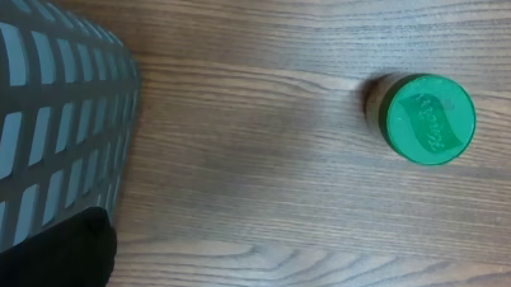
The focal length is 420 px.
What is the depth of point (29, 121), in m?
0.16
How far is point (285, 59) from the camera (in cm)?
36.9
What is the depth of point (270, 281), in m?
0.38
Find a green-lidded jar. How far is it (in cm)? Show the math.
Location: (420, 108)
Edge pixels: (421, 74), (421, 164)
Size in the image = 164 - 74 = 90 px
Physical size: about 6.4 cm
Depth = focal length * physical size / size in the image = 420 * 6.4 / 90 = 29.9 cm
